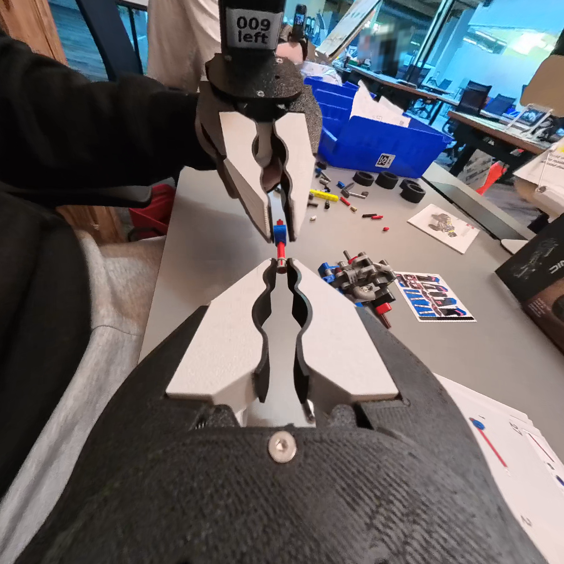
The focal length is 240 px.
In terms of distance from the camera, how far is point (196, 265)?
24.4 cm

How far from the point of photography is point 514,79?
4.273 m

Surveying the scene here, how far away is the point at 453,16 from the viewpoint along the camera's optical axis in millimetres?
4810

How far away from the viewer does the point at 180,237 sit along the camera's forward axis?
0.267 meters

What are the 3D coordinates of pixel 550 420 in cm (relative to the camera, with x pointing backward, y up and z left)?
(-21.3, -12.5, -24.2)

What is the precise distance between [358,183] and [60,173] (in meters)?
0.482

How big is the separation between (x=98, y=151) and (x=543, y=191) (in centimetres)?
61.4

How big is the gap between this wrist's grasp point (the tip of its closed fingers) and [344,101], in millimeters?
680

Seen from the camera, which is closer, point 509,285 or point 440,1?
point 509,285

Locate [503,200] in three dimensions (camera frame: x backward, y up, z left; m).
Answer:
(-3.341, 1.155, -3.126)

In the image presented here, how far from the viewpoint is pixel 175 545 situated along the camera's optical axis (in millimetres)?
38

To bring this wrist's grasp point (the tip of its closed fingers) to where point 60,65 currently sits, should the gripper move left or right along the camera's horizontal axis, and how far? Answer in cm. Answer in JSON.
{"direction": "left", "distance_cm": 22.0}

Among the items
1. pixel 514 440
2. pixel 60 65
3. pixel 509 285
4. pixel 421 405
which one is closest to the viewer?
pixel 421 405

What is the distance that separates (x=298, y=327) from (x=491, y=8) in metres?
8.126

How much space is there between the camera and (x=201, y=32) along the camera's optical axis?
825 millimetres

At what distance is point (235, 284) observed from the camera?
107 millimetres

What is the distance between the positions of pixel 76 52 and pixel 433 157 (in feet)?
15.570

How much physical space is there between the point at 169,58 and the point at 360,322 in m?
1.321

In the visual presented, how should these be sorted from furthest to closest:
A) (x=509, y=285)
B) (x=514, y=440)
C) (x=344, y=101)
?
(x=344, y=101) → (x=509, y=285) → (x=514, y=440)

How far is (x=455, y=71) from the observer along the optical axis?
16.161 ft

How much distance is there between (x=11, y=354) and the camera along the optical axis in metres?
0.162

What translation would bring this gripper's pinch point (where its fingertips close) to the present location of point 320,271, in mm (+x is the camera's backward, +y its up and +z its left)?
(-101, -3, -41)

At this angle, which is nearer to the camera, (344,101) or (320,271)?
(320,271)

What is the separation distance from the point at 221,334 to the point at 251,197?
107 mm

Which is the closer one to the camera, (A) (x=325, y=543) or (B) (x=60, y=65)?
(A) (x=325, y=543)

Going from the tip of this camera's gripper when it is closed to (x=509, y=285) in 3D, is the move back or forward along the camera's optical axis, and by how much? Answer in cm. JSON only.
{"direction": "forward", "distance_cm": 19.2}

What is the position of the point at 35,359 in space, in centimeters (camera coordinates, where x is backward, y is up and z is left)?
(-17.1, -5.6, 17.8)
